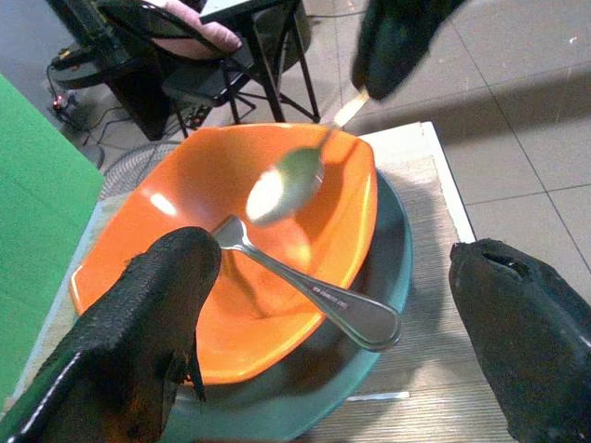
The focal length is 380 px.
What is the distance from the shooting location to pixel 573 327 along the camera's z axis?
6.1 centimetres

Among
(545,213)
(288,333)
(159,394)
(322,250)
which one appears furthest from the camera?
(545,213)

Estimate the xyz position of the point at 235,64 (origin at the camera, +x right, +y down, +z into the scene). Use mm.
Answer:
(-170, -448, 1084)

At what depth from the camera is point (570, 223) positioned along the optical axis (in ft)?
3.017

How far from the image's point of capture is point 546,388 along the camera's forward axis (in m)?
0.065

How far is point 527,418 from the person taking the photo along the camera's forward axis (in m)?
0.070

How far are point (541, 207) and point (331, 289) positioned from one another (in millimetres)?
1000

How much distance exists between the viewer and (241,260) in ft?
0.915

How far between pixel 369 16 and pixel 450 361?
0.598 ft

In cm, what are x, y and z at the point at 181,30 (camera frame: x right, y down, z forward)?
(-29.3, -49.0, 97.0)

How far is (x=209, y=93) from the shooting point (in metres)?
1.113

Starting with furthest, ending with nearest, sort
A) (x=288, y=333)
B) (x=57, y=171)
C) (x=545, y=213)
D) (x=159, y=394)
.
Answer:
(x=545, y=213) > (x=57, y=171) > (x=288, y=333) > (x=159, y=394)

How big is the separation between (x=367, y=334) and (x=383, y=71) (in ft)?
0.399

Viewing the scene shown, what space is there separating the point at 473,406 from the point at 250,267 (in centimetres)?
15.9

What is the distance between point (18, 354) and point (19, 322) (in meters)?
0.023

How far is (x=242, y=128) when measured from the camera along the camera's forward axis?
0.936ft

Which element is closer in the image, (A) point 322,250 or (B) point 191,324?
(B) point 191,324

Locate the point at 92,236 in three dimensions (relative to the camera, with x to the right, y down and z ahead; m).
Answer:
(-0.195, 0.015, 0.366)

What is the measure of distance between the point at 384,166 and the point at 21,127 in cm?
30.9

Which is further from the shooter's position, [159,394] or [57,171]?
[57,171]

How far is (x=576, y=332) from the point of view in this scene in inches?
2.38

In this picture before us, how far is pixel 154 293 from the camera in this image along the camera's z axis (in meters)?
0.068
